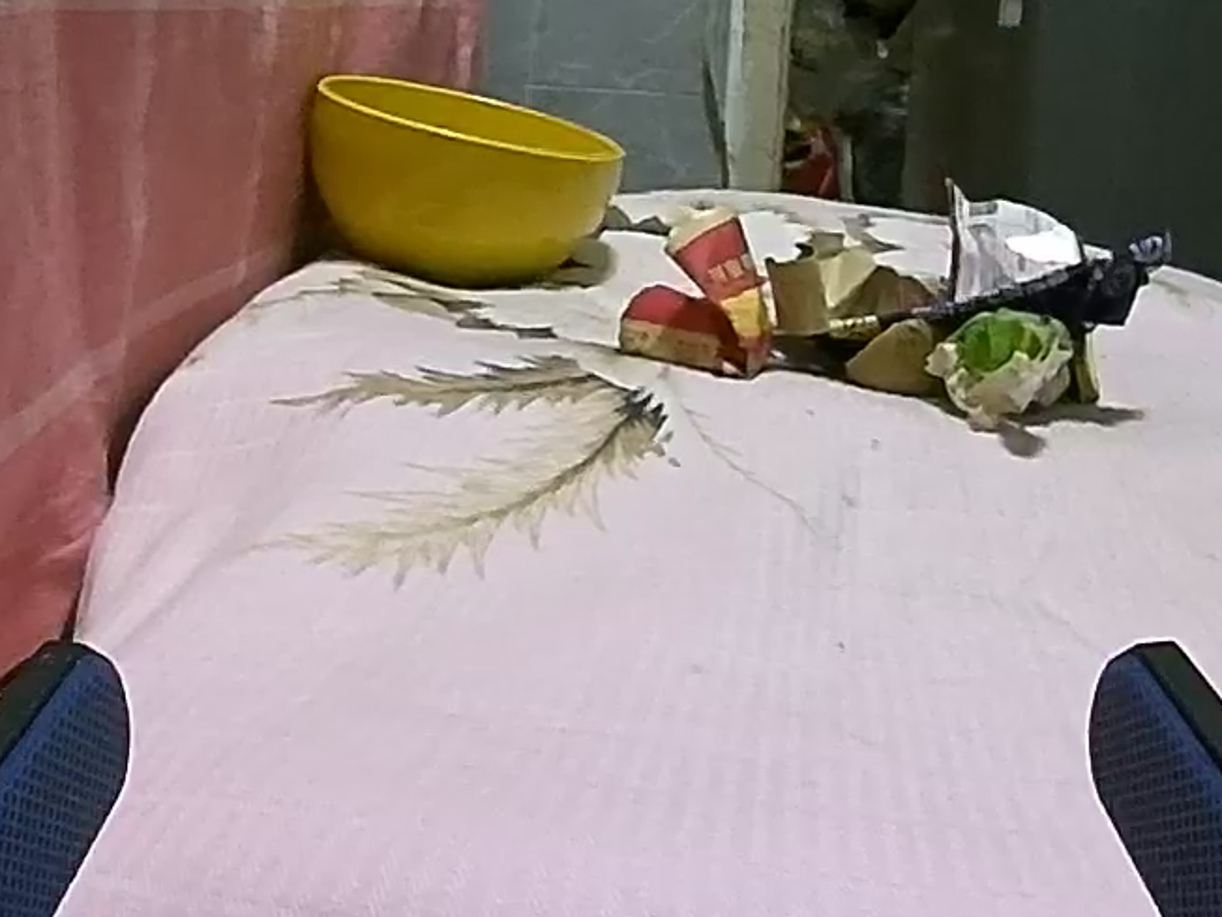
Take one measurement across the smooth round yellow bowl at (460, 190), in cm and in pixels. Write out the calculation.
Physical span ≈ 12.3 cm
Edges: (309, 152), (601, 222)
Span in the image = √((601 − 309)² + (222 − 152)²) = 300 px
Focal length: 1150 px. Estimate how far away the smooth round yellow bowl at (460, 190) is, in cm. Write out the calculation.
Depth = focal length × physical span / span in the image = 1150 × 12.3 / 300 = 47.1 cm
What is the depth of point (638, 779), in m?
0.165
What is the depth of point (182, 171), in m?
0.353
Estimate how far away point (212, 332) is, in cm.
36.4
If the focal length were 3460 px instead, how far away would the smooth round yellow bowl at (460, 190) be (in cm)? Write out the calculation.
Depth = focal length × physical span / span in the image = 3460 × 12.3 / 300 = 141.9 cm
